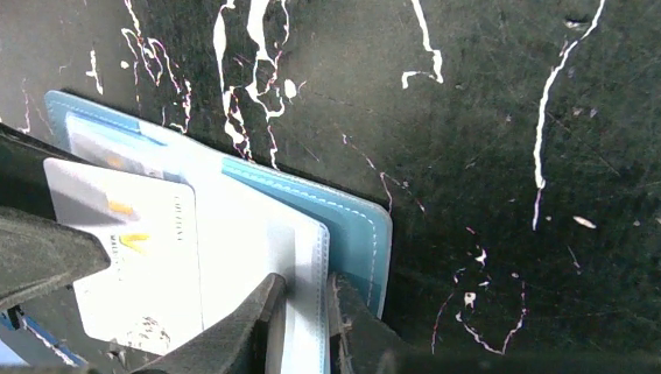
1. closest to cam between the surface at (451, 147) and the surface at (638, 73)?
That would be the surface at (638, 73).
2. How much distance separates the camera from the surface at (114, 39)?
Roughly 174 millimeters from the viewpoint.
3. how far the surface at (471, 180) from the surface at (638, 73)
Estimated: 39 millimeters.
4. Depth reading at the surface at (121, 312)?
About 204 millimeters from the camera.
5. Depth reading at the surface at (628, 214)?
About 101 millimeters from the camera.
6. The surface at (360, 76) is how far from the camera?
Roughly 125 millimeters from the viewpoint.
